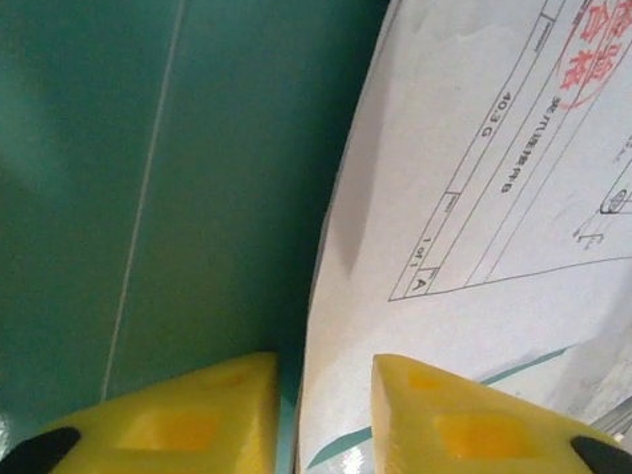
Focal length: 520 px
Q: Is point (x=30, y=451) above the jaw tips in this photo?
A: No.
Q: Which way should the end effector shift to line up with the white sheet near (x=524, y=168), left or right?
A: Right.
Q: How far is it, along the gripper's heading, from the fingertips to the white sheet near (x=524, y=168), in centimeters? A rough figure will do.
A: 3 centimeters.
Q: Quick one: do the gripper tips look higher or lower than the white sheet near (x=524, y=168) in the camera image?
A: Lower.
